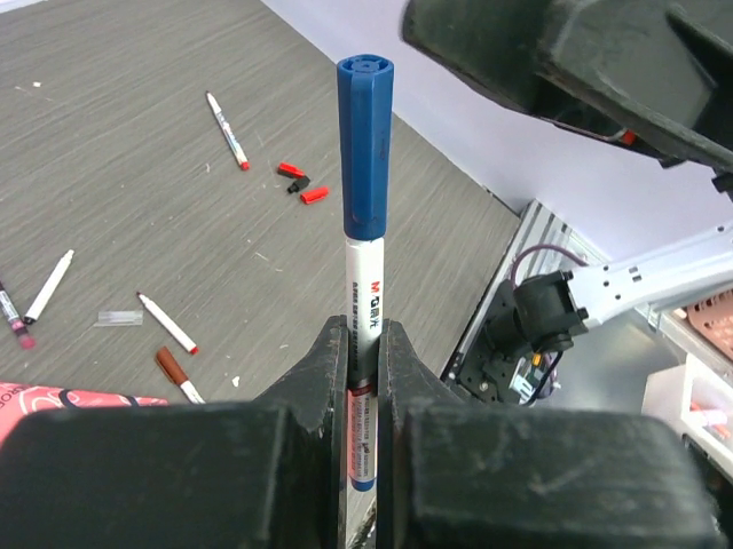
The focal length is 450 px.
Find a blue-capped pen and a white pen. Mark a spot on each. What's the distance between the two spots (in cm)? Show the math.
Blue-capped pen: pixel (364, 77), depth ≈ 9.2 cm
White pen: pixel (41, 300), depth ≈ 41.9 cm
Gap across the image ≈ 31.3 cm
Depth gap = 41.9 − 9.2 = 32.7 cm
Distance = √(gap across the image² + depth gap²) = √(31.3² + 32.7²) = 45.3 cm
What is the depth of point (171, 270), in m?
0.49
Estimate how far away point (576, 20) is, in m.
0.09
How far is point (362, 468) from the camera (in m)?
0.15
